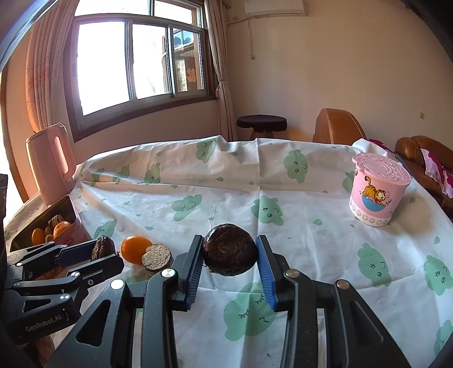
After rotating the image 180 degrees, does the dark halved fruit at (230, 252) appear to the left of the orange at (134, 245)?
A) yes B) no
A)
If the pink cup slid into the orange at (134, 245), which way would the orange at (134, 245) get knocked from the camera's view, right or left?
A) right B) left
B)
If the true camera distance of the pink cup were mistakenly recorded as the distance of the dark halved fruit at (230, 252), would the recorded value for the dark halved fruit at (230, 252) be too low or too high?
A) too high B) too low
A)
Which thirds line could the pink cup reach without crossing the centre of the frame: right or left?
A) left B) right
B)
